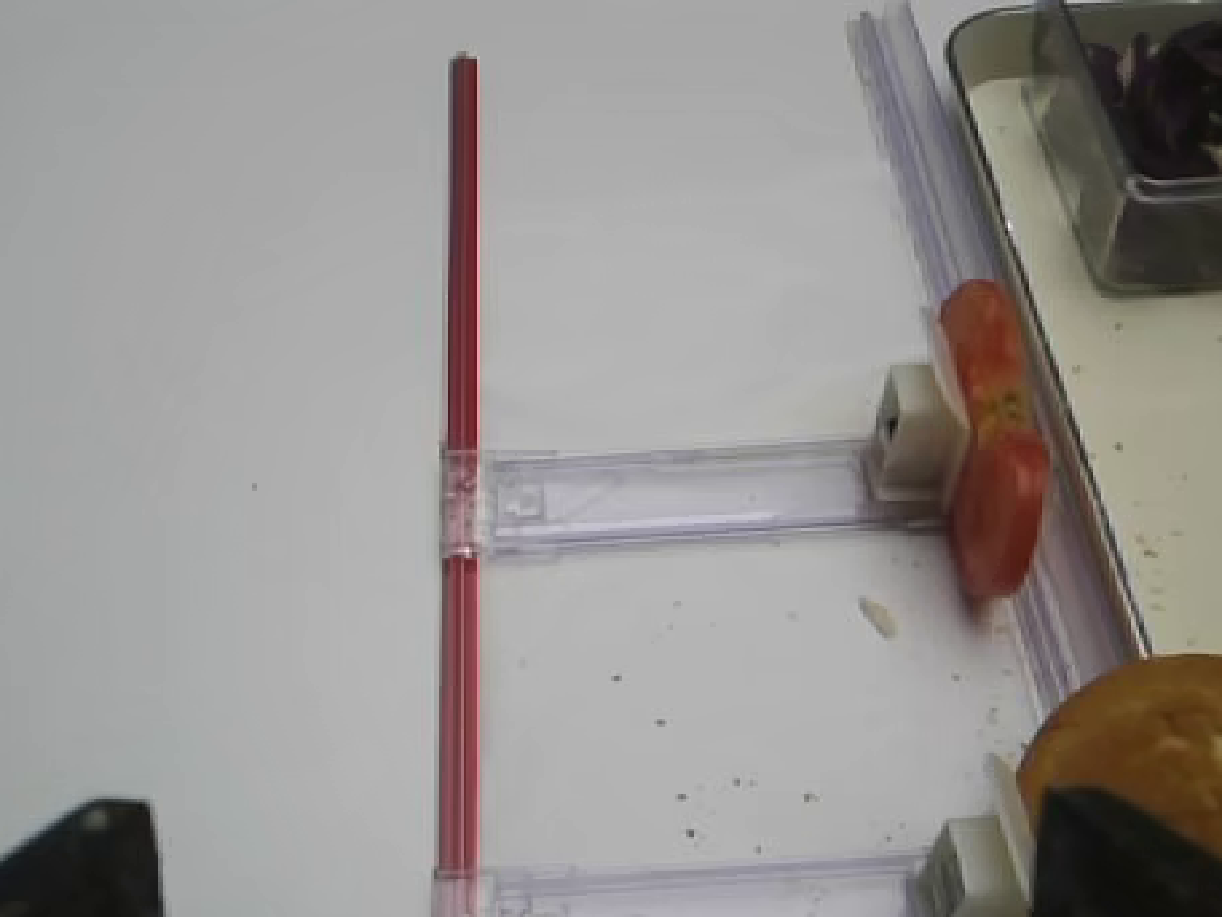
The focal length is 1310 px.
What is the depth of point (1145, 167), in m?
0.447
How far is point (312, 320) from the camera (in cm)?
45.6
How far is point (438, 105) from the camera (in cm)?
51.7
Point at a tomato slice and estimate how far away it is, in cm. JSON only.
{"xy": [1000, 489], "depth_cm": 35.1}
